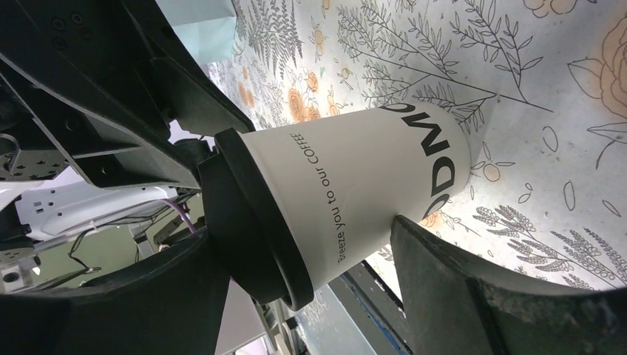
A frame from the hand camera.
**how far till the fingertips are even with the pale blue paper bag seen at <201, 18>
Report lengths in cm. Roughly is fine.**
It's 34 cm.

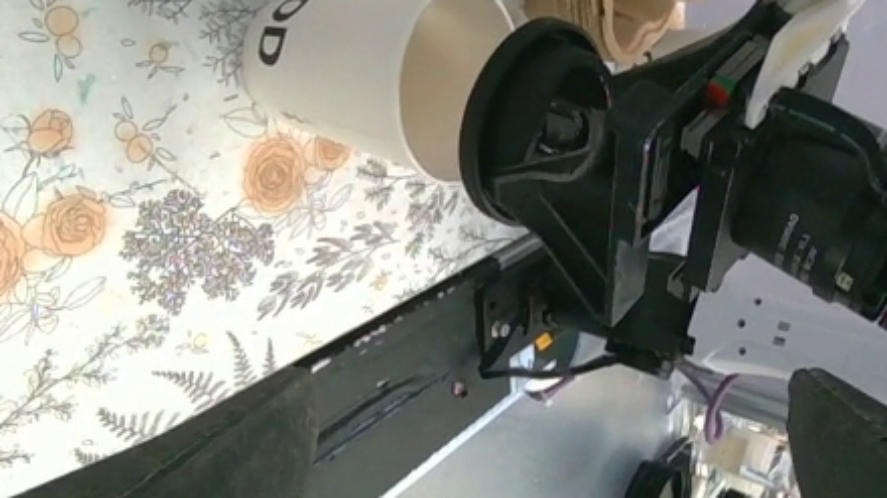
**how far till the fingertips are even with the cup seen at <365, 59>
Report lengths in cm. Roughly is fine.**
It's 21 cm.

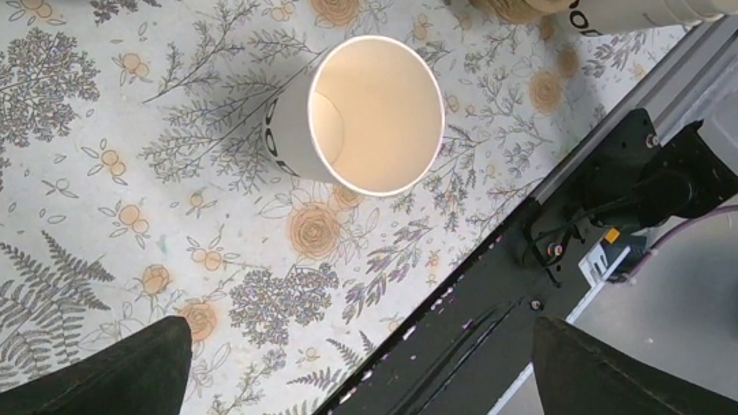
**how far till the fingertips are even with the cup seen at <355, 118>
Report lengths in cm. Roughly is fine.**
It's 26 cm.

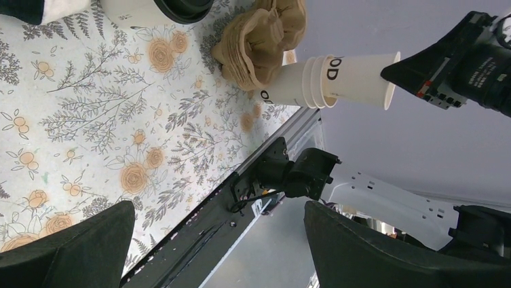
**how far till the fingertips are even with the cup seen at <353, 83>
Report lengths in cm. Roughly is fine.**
It's 31 cm.

